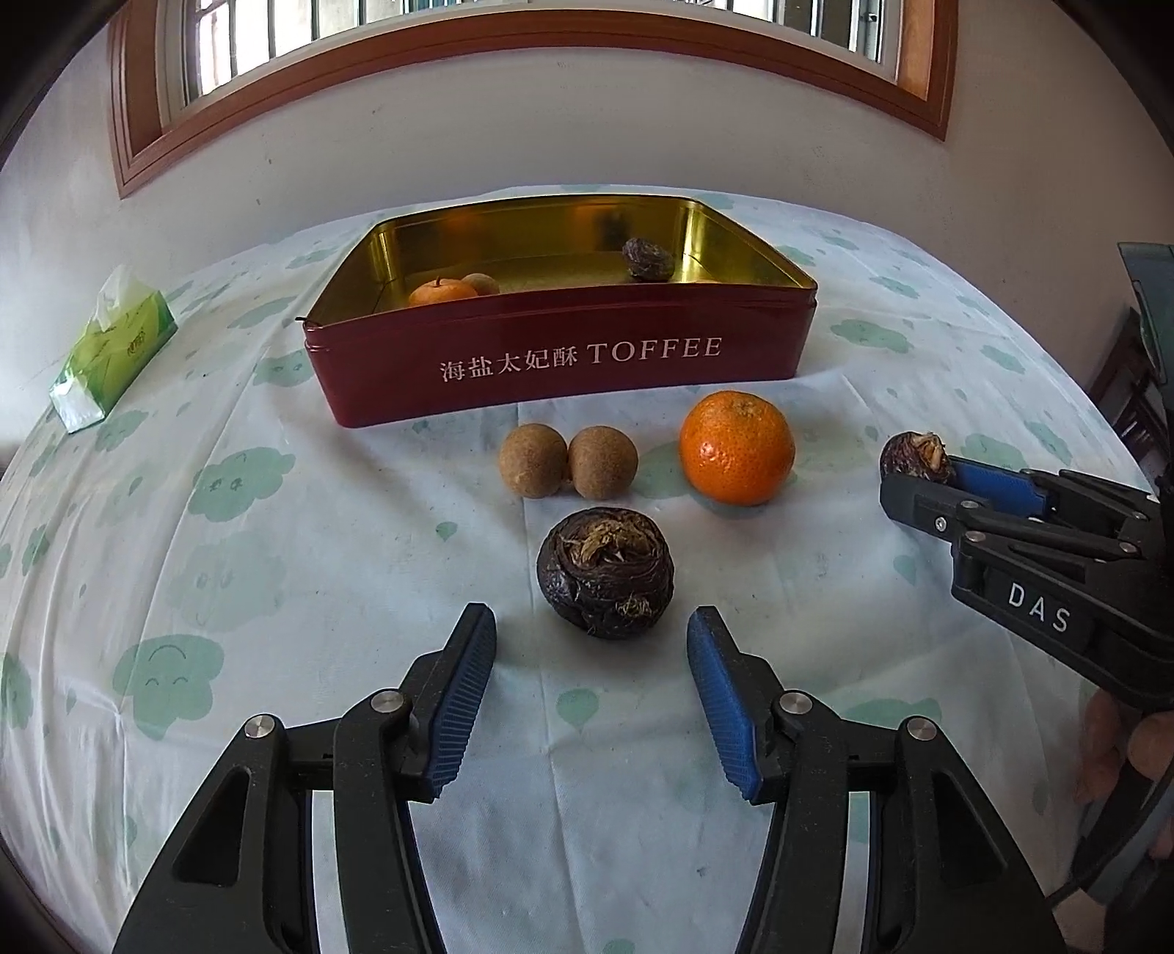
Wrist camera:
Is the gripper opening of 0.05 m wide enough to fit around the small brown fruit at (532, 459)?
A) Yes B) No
A
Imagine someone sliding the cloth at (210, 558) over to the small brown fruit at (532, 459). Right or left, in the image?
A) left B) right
B
